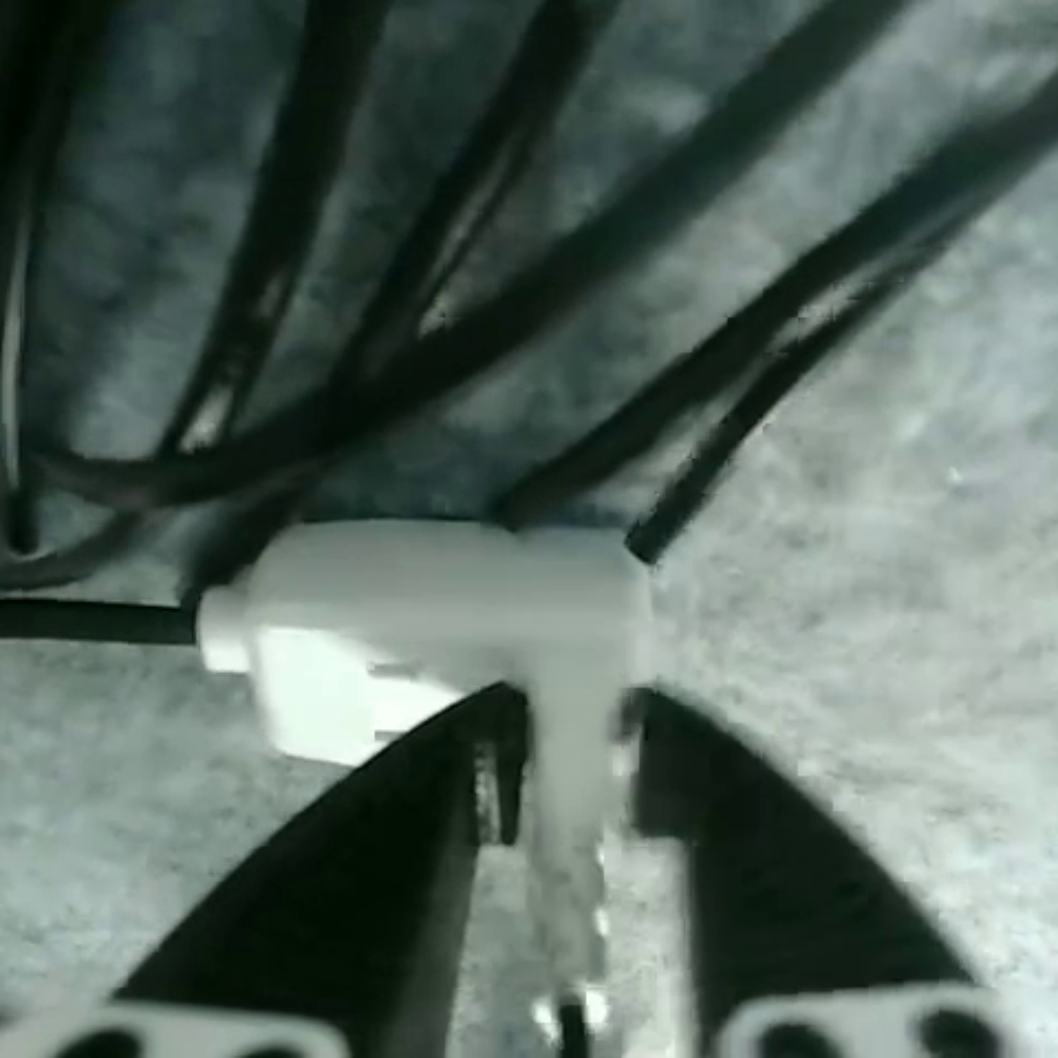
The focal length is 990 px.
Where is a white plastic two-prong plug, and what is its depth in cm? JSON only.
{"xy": [362, 627], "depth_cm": 12.3}
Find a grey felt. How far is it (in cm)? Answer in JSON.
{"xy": [986, 583], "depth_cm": 12.2}
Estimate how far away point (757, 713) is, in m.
0.14
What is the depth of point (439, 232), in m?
0.09
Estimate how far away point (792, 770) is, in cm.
15.2
